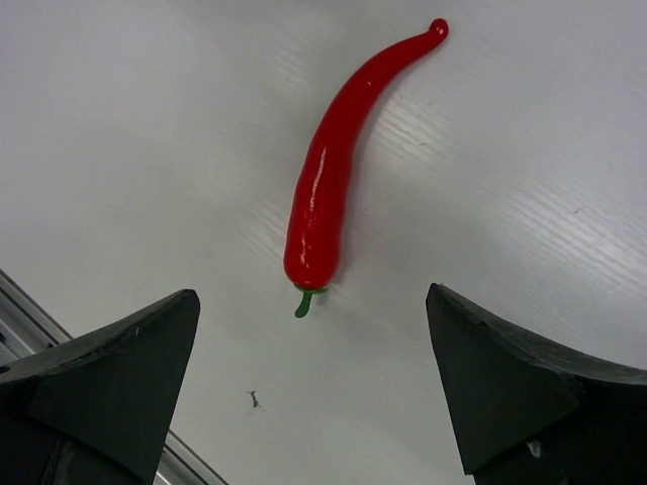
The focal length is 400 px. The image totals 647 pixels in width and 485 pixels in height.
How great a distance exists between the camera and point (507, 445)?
85mm

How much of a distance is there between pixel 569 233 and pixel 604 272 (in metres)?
0.025

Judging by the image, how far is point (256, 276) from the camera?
0.254 m

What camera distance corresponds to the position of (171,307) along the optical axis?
4.90 inches

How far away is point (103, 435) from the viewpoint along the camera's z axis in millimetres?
86

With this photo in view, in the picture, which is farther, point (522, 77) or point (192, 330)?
point (522, 77)

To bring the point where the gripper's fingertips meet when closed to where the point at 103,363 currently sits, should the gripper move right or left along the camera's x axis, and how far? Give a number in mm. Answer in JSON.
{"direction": "left", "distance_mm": 43}

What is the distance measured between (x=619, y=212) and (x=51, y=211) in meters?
0.367

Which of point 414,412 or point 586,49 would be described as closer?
point 586,49

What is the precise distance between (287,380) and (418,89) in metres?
0.191

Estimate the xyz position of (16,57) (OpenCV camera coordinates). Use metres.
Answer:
(-0.227, -0.138, 0.291)

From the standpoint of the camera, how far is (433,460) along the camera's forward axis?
234 mm

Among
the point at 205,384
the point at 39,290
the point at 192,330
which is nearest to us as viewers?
the point at 192,330

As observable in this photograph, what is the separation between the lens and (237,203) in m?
0.252

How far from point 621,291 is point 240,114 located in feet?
0.745

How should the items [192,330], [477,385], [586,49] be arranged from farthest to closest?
[586,49]
[192,330]
[477,385]

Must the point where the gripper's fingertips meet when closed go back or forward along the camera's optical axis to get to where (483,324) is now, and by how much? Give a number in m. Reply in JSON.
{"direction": "back", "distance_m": 0.047}

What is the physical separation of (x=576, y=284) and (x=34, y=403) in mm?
219

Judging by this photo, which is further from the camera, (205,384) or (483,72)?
(205,384)

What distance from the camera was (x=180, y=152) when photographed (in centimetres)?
25.9

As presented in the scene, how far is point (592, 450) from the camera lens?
0.060m

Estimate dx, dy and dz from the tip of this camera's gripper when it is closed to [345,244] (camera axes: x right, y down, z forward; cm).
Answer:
(1.7, -2.0, 8.4)

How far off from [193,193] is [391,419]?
18.9cm

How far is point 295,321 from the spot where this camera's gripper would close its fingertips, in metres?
0.106

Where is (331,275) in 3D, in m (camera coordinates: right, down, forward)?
(0.003, 0.016, 0.218)

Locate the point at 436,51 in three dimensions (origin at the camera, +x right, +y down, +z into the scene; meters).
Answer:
(0.057, -0.100, 0.205)

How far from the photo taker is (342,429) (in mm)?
250
